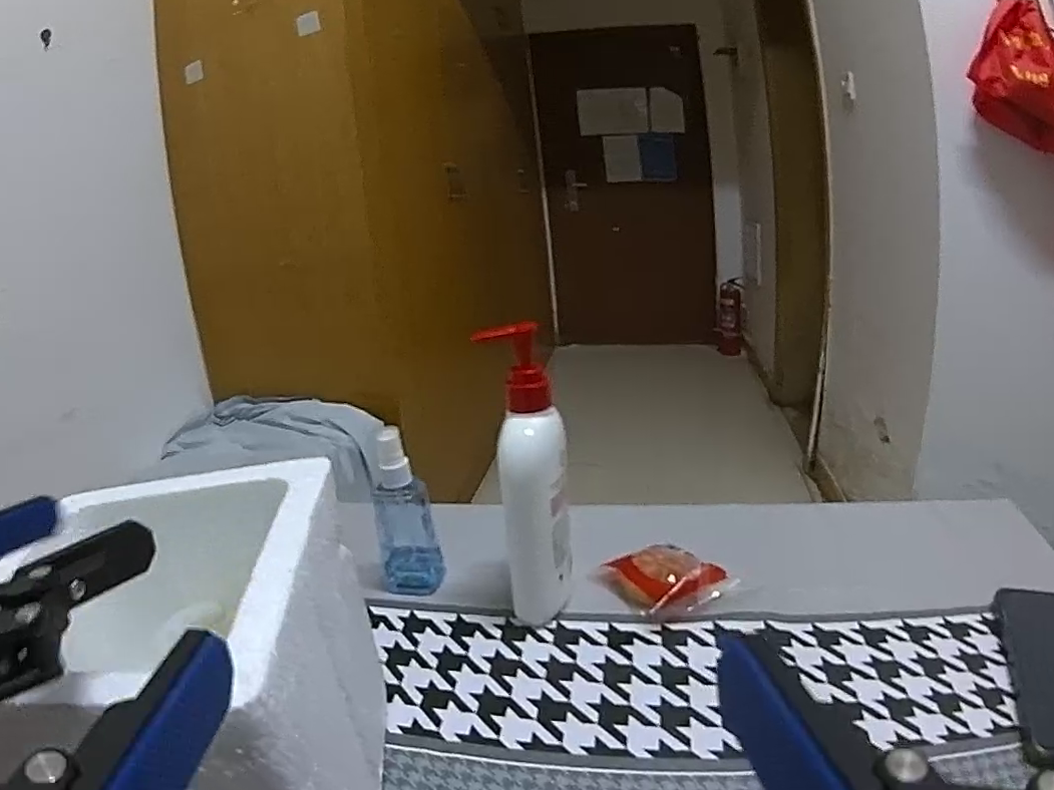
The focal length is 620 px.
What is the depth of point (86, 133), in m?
1.115
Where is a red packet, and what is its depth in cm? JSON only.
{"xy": [663, 572], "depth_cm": 41.5}
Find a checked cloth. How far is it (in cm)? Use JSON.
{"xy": [573, 703], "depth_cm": 34.7}
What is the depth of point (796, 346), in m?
2.482
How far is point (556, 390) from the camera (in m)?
3.211
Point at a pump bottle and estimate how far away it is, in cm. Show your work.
Position in the image: (535, 502)
Opposite edges: (498, 479), (566, 469)
Size in pixels = √((566 − 498)² + (479 − 469)²) = 69 px
Real size ≈ 4.4 cm
Depth = focal length × real size ÷ size in pixels = 620 × 4.4 ÷ 69 = 39.5 cm
